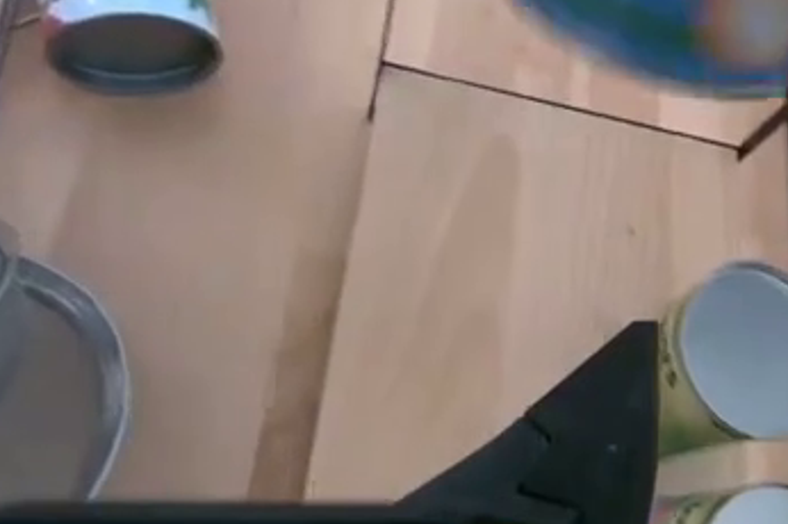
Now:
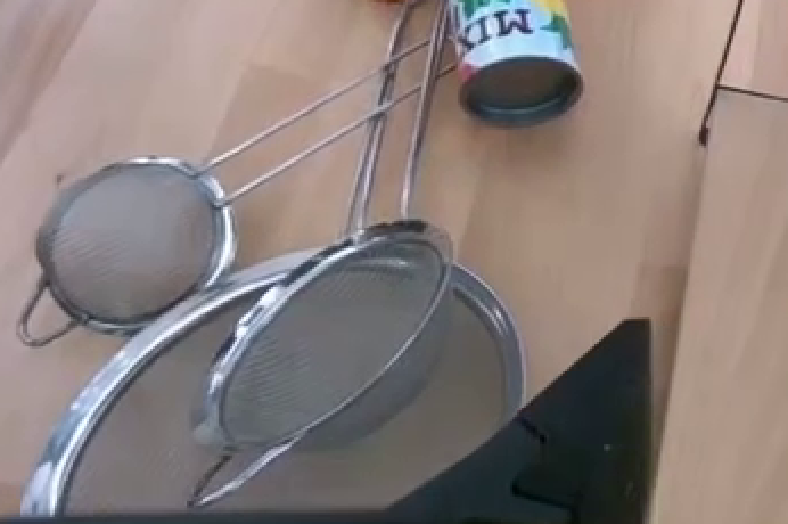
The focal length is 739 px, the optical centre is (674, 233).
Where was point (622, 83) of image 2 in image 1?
[278, 51]
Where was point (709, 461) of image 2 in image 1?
[365, 465]
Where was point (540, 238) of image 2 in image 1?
[168, 226]
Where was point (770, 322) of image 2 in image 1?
[437, 314]
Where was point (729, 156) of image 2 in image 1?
[396, 139]
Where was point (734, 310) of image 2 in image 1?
[397, 304]
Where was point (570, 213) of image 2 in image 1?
[208, 197]
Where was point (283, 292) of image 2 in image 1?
out of view
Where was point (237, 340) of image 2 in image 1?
out of view
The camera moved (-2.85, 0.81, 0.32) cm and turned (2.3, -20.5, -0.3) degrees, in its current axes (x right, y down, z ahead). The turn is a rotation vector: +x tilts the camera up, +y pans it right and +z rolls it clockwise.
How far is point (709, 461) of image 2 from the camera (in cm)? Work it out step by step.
Same point in image 1: (365, 465)
Lens distortion: small
Without the rotation = (365, 465) rotated by (-2.3, 20.5, 0.3) degrees = (643, 478)
Disparity in x = 643 − 709 = -66 px
Pixels from centre = 643 − 674 = -31 px
Depth = (focal length × move right − pixels from centre × move ahead) / disparity = (739 × (-2.85) − (-31) × 0.32) / (-66) = (-2106.15 − (-9.92)) / (-66) = -2096.23 / (-66) = 31.8 cm
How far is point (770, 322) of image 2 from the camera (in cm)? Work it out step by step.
Same point in image 1: (437, 314)
Lens distortion: small
Without the rotation = (437, 314) rotated by (-2.3, 20.5, 0.3) degrees = (708, 339)
Disparity in x = 708 − 770 = -62 px
Pixels from centre = 708 − 674 = 34 px
Depth = (focal length × move right − pixels from centre × move ahead) / disparity = (739 × (-2.85) − 34 × 0.32) / (-62) = (-2106.15 − 10.88) / (-62) = -2117.03 / (-62) = 34.1 cm
